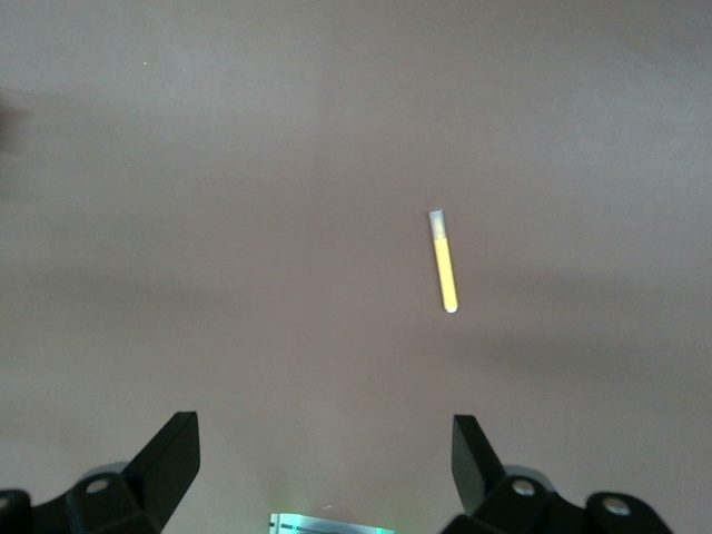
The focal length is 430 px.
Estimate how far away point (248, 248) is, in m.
0.564
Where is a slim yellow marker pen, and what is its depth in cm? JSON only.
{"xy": [443, 260], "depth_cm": 54.1}
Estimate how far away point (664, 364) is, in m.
0.562
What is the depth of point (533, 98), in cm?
49.6
